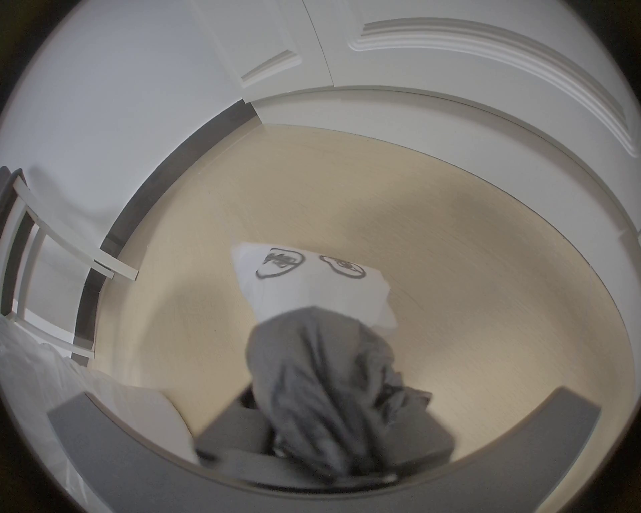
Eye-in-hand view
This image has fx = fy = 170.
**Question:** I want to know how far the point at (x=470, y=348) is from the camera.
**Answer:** About 9.1 cm

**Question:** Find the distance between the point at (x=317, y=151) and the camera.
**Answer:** About 26.2 cm

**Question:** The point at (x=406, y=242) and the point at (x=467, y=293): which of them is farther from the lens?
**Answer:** The point at (x=406, y=242)

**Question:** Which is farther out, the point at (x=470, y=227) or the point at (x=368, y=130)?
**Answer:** The point at (x=368, y=130)

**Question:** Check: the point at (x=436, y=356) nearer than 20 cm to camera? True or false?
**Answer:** True

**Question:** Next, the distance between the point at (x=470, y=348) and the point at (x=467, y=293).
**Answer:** About 4.3 cm

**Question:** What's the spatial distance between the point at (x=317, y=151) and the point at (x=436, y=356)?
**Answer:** About 31.0 cm

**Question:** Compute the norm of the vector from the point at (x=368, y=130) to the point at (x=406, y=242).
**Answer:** About 20.8 cm

